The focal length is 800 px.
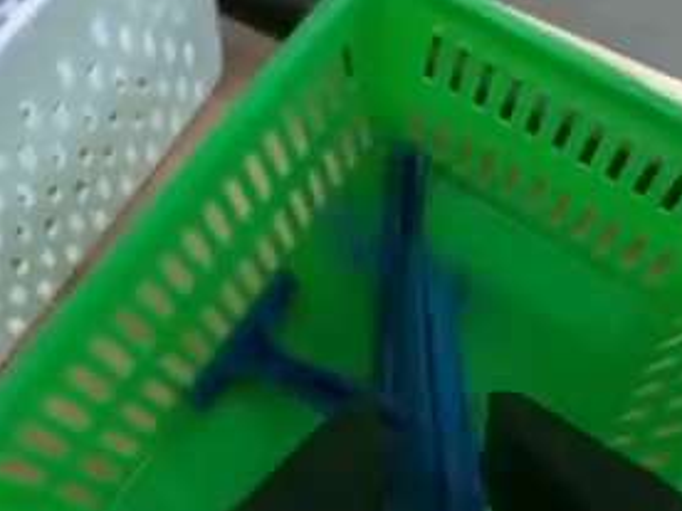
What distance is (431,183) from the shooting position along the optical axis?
214mm

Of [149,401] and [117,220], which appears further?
[117,220]

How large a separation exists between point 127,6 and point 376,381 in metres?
0.10

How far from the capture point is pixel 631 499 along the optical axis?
7.1cm

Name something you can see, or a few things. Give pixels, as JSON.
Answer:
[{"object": "blue razor", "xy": [416, 433]}]

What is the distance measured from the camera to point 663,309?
0.642 ft

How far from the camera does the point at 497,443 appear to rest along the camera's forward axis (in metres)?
0.10

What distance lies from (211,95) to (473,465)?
0.408 feet

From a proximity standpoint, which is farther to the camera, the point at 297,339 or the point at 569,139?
the point at 297,339

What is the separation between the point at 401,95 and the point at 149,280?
79mm

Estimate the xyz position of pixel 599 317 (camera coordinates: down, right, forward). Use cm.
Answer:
(1.6, 6.5, 19.8)

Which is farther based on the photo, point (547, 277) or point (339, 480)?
point (547, 277)

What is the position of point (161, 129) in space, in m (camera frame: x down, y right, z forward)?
(-0.032, -0.046, 0.210)

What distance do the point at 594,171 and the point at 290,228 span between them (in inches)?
2.87

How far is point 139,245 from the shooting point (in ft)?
0.50

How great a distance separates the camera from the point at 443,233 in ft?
0.69

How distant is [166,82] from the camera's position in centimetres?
19.6

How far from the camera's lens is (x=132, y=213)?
0.714 ft
